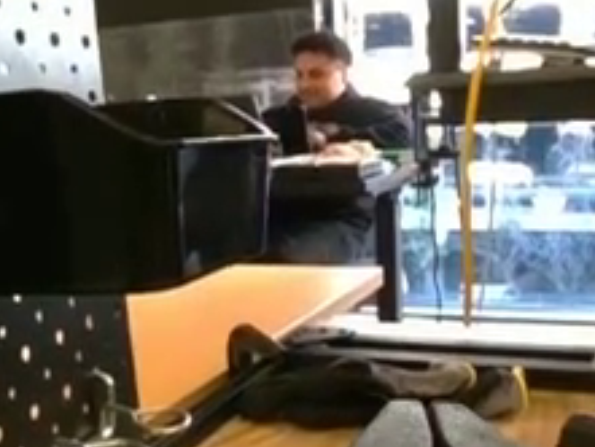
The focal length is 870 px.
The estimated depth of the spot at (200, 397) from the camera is 0.77 m.
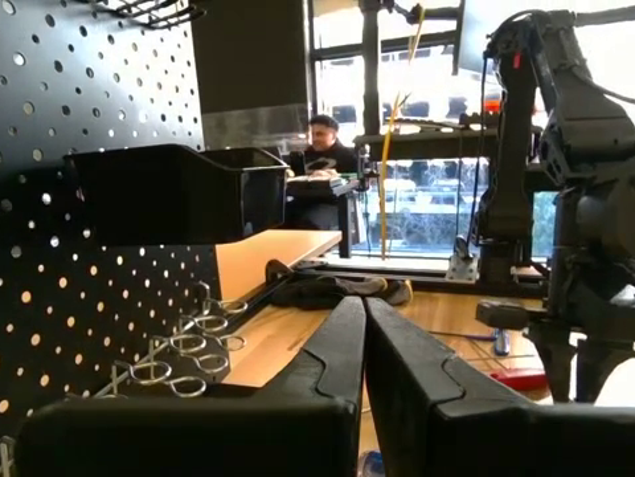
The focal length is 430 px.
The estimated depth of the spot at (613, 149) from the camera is 0.38 m.
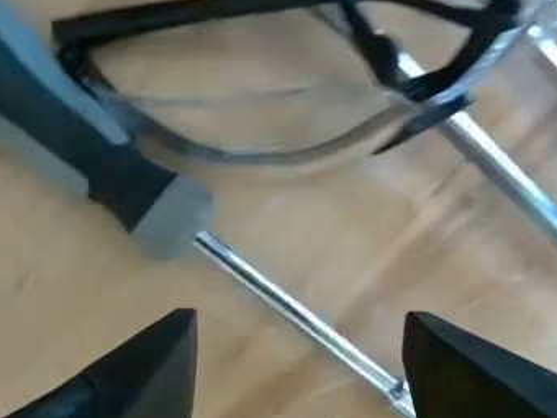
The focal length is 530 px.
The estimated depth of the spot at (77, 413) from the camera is 0.06 m.
